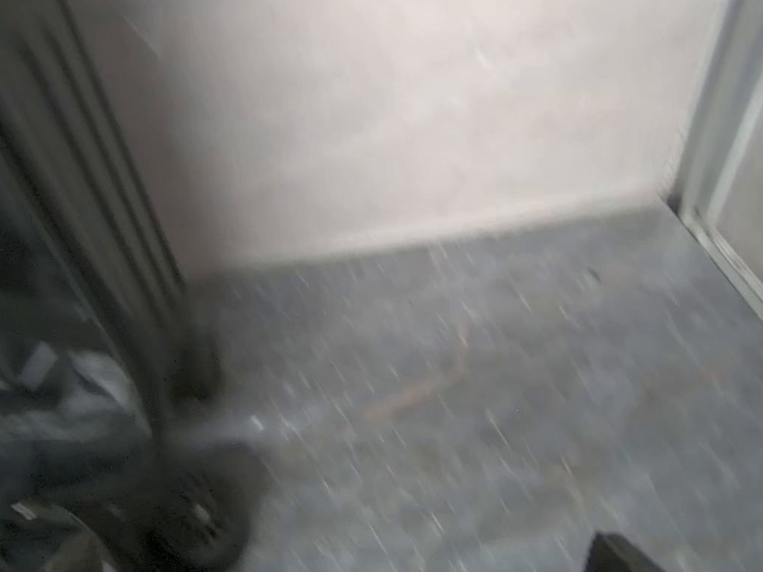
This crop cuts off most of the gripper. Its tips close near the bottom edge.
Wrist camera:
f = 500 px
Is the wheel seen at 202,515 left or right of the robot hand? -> The wheel seen at 202,515? left.
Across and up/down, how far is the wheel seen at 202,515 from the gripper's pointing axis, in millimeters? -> It's 90 millimeters left and 159 millimeters down.
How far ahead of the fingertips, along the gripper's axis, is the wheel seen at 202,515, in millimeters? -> The wheel seen at 202,515: 135 millimeters.
